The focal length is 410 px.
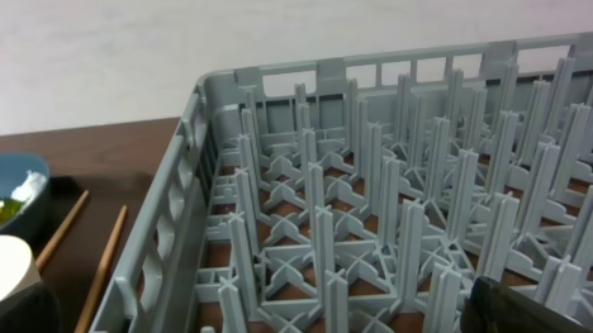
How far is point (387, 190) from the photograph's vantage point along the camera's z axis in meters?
0.30

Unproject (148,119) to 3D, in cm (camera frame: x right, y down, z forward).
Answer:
(-22.7, -7.2, 61.1)

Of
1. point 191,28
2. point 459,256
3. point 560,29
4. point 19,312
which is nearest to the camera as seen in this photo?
point 19,312

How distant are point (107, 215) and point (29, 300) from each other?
0.35 meters

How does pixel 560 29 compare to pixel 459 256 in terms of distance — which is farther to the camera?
pixel 560 29

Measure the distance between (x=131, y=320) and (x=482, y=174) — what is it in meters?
0.34

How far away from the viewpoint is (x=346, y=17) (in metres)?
0.56

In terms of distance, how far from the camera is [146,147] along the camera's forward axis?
21.03 inches

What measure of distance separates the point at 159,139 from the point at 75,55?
17.3 cm

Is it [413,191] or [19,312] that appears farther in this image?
[413,191]

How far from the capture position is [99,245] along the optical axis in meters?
0.36

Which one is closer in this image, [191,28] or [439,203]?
[439,203]

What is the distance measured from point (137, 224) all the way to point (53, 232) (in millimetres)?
211

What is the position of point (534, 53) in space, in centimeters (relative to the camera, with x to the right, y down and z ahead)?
(28.9, -13.8, 53.3)

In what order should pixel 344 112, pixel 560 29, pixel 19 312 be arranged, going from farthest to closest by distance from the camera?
pixel 560 29
pixel 344 112
pixel 19 312

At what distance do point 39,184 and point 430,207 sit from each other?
0.38 metres

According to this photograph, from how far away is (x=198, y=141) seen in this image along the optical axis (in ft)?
1.29

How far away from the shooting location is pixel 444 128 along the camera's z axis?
0.35m

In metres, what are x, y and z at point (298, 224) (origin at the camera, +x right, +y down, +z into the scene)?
(0.001, 0.051, 0.364)

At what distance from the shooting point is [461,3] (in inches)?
22.31

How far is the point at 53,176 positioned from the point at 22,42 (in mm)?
216

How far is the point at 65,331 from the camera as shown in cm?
28.3

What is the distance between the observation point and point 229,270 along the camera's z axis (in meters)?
0.31
